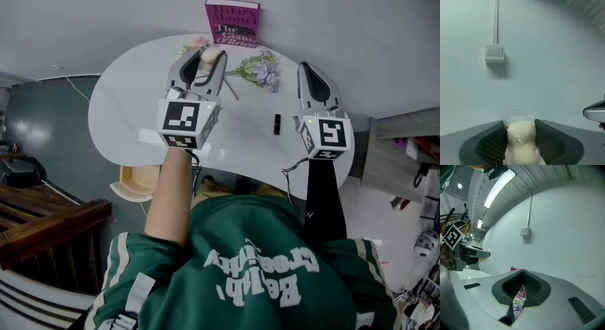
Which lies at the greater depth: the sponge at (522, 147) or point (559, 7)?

It's point (559, 7).

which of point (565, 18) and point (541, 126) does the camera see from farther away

Point (565, 18) is further away.

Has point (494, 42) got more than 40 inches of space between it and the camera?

No

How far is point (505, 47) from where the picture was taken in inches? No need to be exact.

I'd estimate 16 inches.

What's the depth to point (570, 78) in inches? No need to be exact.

21 inches from the camera.

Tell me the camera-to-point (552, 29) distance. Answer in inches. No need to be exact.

23 inches from the camera.

